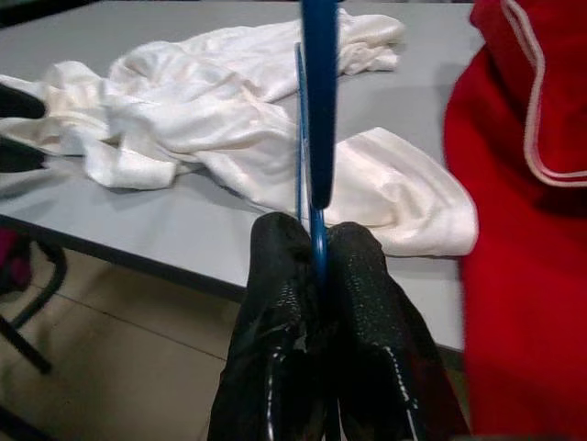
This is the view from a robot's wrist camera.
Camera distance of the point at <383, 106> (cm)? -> 35.3
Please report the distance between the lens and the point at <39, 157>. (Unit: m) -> 0.272
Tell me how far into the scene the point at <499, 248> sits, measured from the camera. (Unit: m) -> 0.197
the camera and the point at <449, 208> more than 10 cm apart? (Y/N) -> Y
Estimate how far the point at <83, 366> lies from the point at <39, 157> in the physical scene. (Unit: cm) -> 78.3
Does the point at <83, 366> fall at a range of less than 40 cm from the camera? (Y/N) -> N
